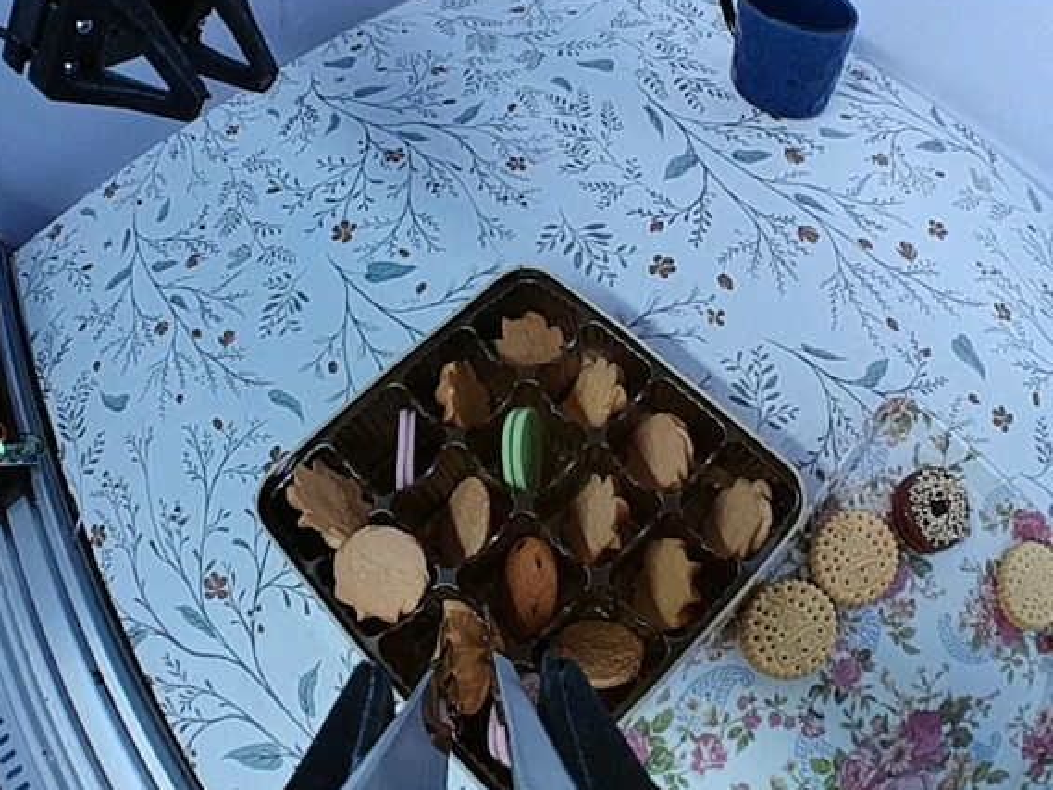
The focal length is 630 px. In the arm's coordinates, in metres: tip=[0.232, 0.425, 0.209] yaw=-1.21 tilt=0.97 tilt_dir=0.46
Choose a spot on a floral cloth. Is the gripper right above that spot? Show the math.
Floral cloth: at (541, 111)
Going straight down, the gripper lands at: (532, 683)
Error right in the image ≈ 0.034 m
Error up in the image ≈ 0.376 m
Image right, in the arm's axes = (cos(yaw), sin(yaw)) = (cos(-1.21), sin(-1.21)) = (0.353, -0.936)
Image up, in the arm's axes = (-sin(yaw), cos(yaw)) = (0.936, 0.353)
Move = error right × image right + error up × image up = 0.034 × (0.353, -0.936) + 0.376 × (0.936, 0.353) = (0.364, 0.101) m
Goal = tip + move = (0.232, 0.425) + (0.364, 0.101) = (0.596, 0.526) m
Length of the move = √(0.364² + 0.101²) = 0.378 m
Lined up (within 0.02 m)? 0.378 ≥ 0.02, so no
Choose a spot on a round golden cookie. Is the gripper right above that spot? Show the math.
Round golden cookie: at (787, 620)
Going straight down, the gripper lands at: (532, 683)
Error right in the image ≈ 0.119 m
Error up in the image ≈ 0.014 m
Image right, in the arm's axes = (cos(yaw), sin(yaw)) = (cos(-1.21), sin(-1.21)) = (0.353, -0.936)
Image up, in the arm's axes = (-sin(yaw), cos(yaw)) = (0.936, 0.353)
Move = error right × image right + error up × image up = 0.119 × (0.353, -0.936) + 0.014 × (0.936, 0.353) = (0.055, -0.106) m
Goal = tip + move = (0.232, 0.425) + (0.055, -0.106) = (0.287, 0.319) m
Length of the move = √(0.055² + (-0.106)²) = 0.119 m
Lined up (within 0.02 m)? 0.119 ≥ 0.02, so no
